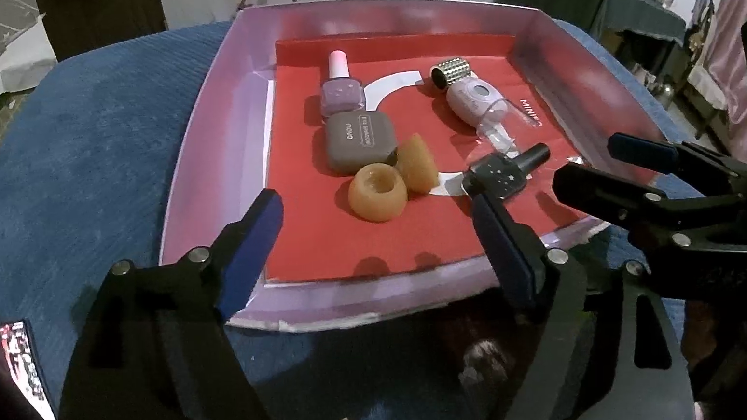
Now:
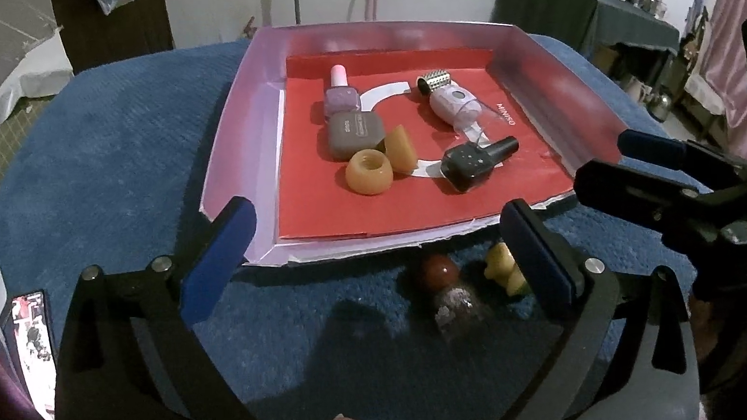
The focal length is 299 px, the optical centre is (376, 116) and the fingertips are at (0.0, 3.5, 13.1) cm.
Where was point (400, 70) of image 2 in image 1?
[410, 57]
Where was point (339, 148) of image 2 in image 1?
[340, 160]
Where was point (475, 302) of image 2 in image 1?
[502, 355]
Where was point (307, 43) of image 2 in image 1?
[300, 24]
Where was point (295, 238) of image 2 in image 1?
[287, 281]
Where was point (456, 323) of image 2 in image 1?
[481, 382]
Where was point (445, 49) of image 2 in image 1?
[461, 33]
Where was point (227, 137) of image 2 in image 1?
[200, 142]
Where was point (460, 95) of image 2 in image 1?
[483, 91]
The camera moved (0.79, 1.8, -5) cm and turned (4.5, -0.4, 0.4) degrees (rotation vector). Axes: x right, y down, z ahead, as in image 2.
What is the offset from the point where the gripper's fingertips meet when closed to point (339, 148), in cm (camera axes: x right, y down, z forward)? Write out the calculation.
In image 1: (340, 160)
Lens distortion: small
Without the rotation = (340, 160) rotated by (-4.5, 0.4, -0.4) degrees = (342, 185)
Parallax in y = 185 - 148 = 37 px
Pixels from centre = 185 - 116 = 69 px
Depth = (focal length * move down - pixels from centre * move ahead) / parallax = (299 * 1.8 - 69 * (-5)) / 37 = (538.2 - (-345)) / 37 = 883.2 / 37 = 23.9 cm
Right of the camera = (x - centre x) * depth / focal length = (339 - 376) * 23.9 / 299 = -3.0 cm
Down from the camera = (y - centre y) * depth / focal length = (148 - 116) * 23.9 / 299 = 2.6 cm
Offset = (right, down, depth) - fingertips = (-3.0, 2.6, 23.9) - (0.0, 3.5, 13.1) = (-3.0, -0.9, 10.8) cm
Between the fingers? no
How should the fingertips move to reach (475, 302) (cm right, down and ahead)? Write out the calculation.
In image 1: (502, 355)
Lens distortion: too large to triangulate
Depth ≈ 13.6 cm
Right of the camera ≈ 5.5 cm
Down from the camera ≈ 10.4 cm
Offset = (right, down, depth) - fingertips = (5.5, 10.4, 13.6) - (0.0, 3.5, 13.1) = (5.5, 6.9, 0.5) cm
Between the fingers? no
